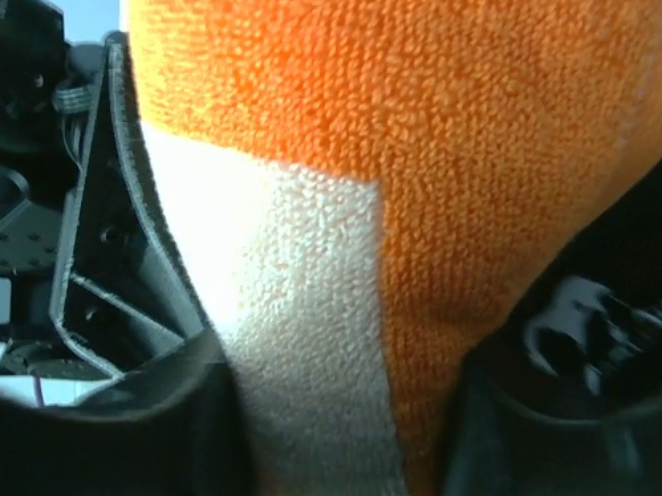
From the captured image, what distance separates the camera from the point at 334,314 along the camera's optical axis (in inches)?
3.26

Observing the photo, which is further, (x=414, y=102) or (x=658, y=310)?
(x=658, y=310)

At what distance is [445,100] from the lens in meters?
0.069

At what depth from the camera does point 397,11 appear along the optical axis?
0.210ft

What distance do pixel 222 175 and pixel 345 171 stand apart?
0.020 m

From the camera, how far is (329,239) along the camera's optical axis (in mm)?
78

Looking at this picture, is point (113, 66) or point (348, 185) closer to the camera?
point (348, 185)

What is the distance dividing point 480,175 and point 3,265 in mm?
273

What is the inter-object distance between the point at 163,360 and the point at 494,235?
2.43 inches

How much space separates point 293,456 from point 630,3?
0.297 ft

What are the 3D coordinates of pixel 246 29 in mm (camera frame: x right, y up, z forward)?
(-11, 29, 69)

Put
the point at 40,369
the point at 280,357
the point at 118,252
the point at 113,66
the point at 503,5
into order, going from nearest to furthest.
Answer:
the point at 503,5 → the point at 280,357 → the point at 113,66 → the point at 118,252 → the point at 40,369

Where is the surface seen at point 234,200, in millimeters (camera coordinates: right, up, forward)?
(-15, 7, 80)

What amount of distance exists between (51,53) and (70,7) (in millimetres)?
404

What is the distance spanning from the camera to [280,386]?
0.297ft

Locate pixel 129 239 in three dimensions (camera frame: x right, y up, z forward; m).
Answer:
(-0.066, 0.003, 0.172)

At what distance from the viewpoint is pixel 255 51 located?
7.0 centimetres

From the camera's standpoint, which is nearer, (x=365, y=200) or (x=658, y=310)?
(x=365, y=200)

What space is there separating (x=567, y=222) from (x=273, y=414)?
60 millimetres

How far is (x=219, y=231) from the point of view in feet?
0.275

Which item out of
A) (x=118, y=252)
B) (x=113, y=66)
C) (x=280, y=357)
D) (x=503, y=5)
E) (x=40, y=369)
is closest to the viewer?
(x=503, y=5)

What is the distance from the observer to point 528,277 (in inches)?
3.54

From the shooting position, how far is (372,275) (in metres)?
0.080
